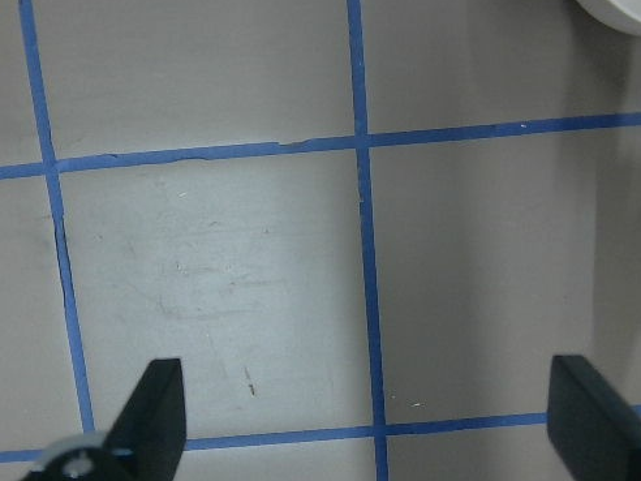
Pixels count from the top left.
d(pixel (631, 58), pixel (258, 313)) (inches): 13.6
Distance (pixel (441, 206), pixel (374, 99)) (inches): 3.8
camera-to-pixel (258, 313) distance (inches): 19.2
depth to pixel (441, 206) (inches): 18.6
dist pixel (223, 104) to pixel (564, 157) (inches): 10.4
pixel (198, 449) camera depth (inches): 20.1
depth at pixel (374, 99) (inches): 17.9
